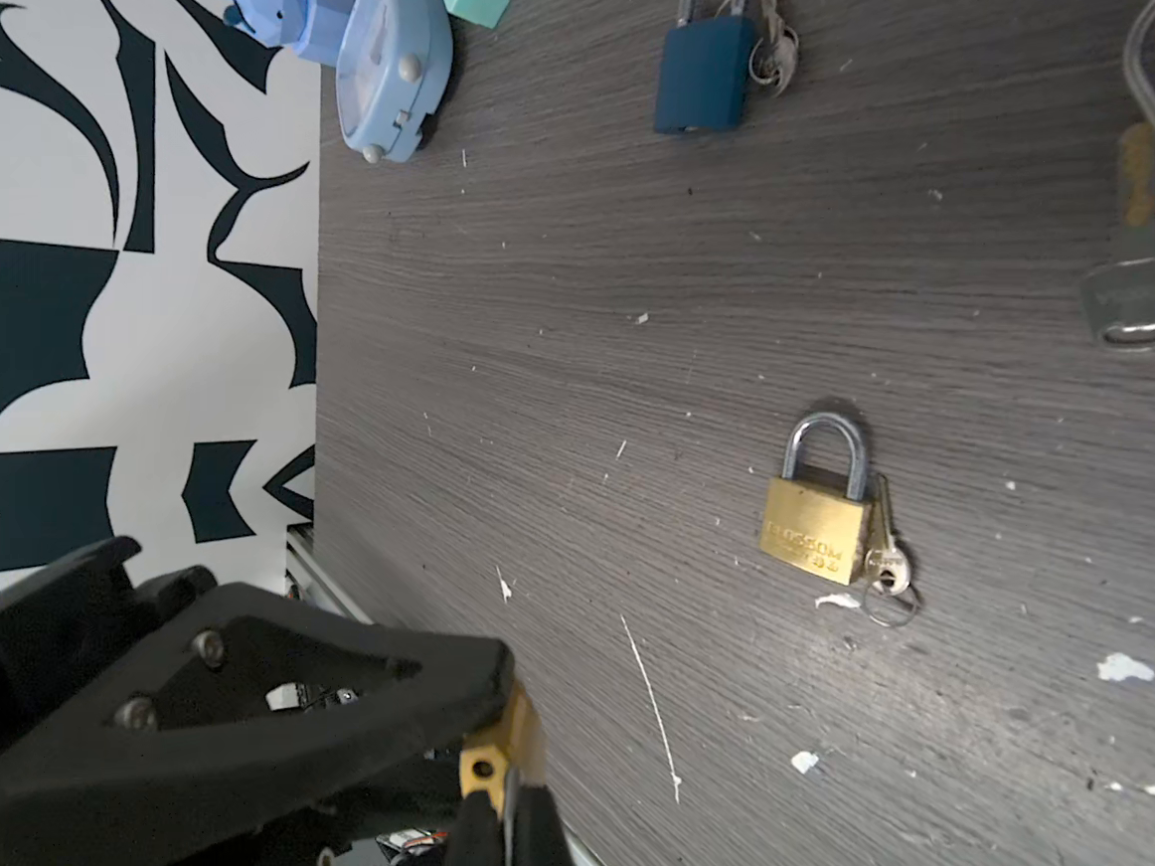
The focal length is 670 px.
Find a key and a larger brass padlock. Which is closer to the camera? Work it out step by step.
Key: pixel (1142, 291), depth ~ 16.5 cm
Larger brass padlock: pixel (811, 519), depth ~ 23.0 cm
Depths: 16.5 < 23.0
Answer: key
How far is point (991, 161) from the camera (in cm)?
19.1
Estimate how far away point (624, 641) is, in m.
0.321
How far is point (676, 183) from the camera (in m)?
0.281
